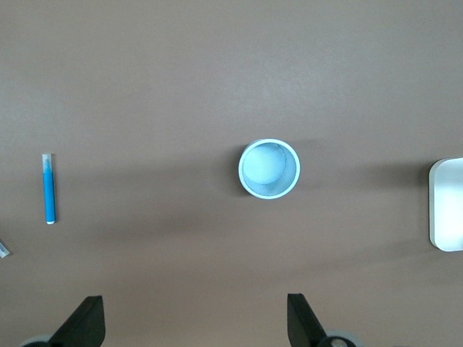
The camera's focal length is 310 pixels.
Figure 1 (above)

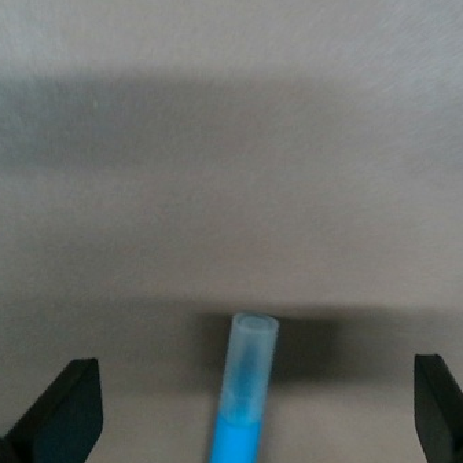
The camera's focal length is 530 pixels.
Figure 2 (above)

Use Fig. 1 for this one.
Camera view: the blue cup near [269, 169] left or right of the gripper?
Right
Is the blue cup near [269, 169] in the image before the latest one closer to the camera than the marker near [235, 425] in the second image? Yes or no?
No
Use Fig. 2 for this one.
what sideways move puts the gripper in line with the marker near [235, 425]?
Left: 0.8 cm
